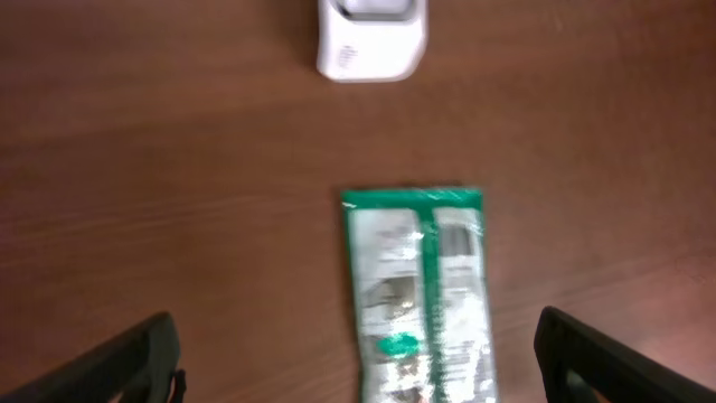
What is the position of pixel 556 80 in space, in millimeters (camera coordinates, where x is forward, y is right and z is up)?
(405, 222, 138)

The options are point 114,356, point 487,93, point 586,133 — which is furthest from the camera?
point 586,133

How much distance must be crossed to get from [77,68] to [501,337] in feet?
1.452

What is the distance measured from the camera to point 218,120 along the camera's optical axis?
0.313 metres

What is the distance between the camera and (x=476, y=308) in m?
0.331

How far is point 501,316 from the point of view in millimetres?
354

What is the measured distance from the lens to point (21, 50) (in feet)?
0.931

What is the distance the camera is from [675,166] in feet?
1.419

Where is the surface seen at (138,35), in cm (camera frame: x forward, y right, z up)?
(30.5, -18.8, 14.2)

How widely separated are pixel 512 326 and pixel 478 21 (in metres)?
0.319

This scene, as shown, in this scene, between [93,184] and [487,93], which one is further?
[487,93]

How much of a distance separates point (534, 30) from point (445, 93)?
0.142 m

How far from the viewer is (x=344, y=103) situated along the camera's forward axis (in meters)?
0.342

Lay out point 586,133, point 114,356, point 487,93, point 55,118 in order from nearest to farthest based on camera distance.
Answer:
point 114,356, point 55,118, point 487,93, point 586,133

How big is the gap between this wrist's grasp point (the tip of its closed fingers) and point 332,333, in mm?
235

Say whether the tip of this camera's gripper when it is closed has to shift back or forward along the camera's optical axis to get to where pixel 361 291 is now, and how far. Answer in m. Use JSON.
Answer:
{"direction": "forward", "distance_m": 0.213}

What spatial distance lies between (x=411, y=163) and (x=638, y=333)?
0.313m

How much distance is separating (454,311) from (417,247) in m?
0.067

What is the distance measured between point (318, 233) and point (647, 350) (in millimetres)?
381

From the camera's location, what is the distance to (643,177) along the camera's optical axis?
41.8cm

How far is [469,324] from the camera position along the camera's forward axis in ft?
1.077

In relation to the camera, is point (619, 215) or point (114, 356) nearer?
point (114, 356)

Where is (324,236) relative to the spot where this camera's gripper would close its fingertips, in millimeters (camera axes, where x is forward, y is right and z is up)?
(228, -29, 3)

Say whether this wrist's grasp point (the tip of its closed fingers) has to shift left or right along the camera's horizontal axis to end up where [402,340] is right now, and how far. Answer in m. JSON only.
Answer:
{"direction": "right", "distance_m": 0.038}

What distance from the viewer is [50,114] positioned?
283mm

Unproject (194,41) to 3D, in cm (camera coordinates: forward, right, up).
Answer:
(31.6, -14.5, 14.1)

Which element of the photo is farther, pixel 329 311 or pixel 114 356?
pixel 329 311
